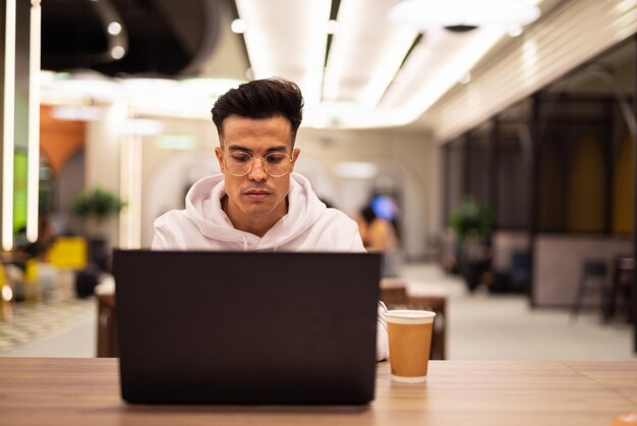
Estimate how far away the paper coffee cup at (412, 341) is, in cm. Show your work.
Edge pixels: (409, 309), (409, 382)
Real size ≈ 15.8 cm
Size in pixels = 382 - 309 = 73 px
Focal length ≈ 770 px
Distance from the camera = focal length · real size / size in pixels = 770 · 15.8 / 73 = 166.7 cm
